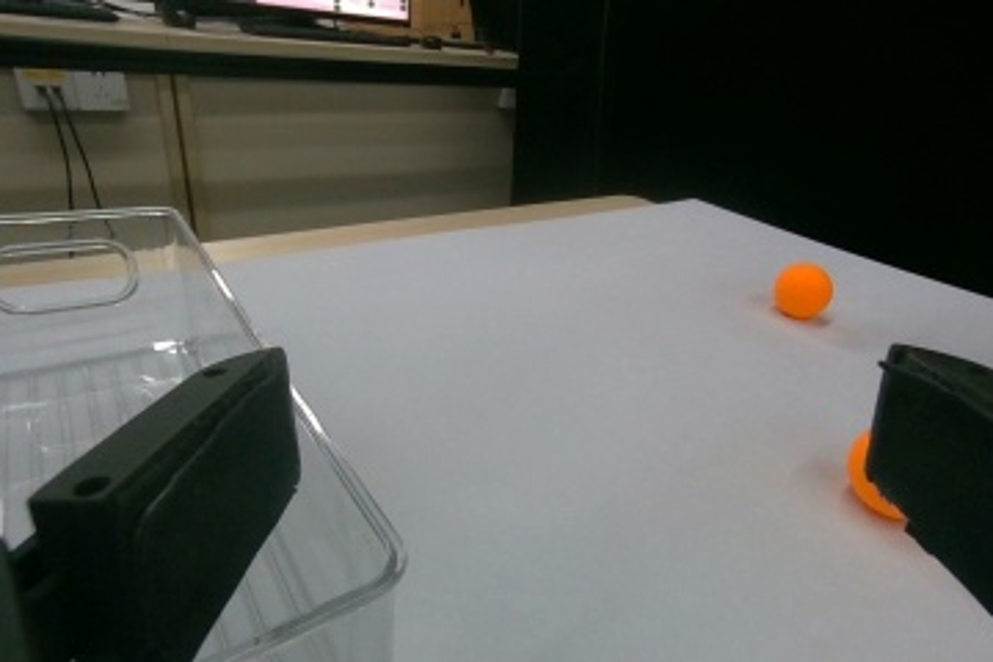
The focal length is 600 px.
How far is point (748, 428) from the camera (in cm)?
30.6
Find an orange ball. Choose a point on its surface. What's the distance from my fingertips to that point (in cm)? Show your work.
Where the fingertips would meet: pixel (572, 371), depth ≈ 11.4 cm
Orange ball: pixel (804, 288), depth ≈ 42.1 cm
Ahead = object depth - fingertip depth = 42.1 - 11.4 = 30.7 cm
Right of the fingertips ≈ 19.0 cm
Down from the fingertips ≈ -3.8 cm
Straight-line distance = √(ahead² + right² + down²) = √(30.7² + 19.0² + (-3.8)²) = 36.3 cm
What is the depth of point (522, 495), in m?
0.246
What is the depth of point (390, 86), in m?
1.601
